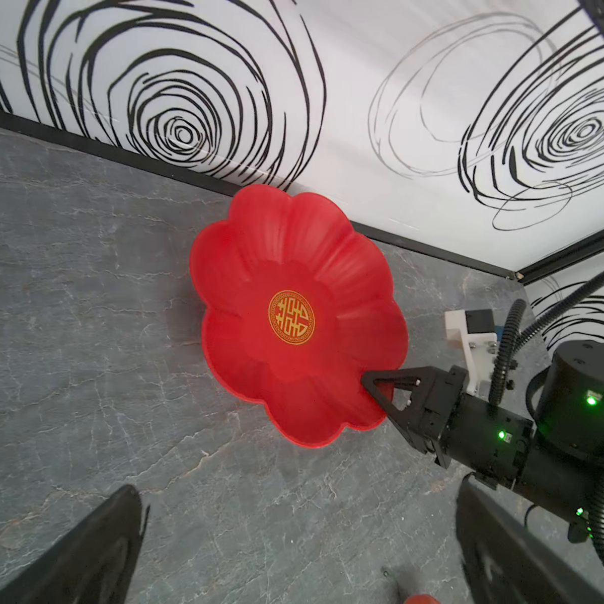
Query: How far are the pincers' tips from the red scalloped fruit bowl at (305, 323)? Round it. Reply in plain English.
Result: The fingertips are 29cm from the red scalloped fruit bowl at (305, 323).
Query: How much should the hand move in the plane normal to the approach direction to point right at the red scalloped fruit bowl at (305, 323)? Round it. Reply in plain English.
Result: The sideways and vertical offset from the gripper's axis to the red scalloped fruit bowl at (305, 323) is 1cm to the right and 10cm down.
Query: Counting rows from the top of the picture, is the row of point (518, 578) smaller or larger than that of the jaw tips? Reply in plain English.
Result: The row number is larger for point (518, 578).
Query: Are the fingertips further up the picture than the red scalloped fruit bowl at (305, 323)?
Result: No.
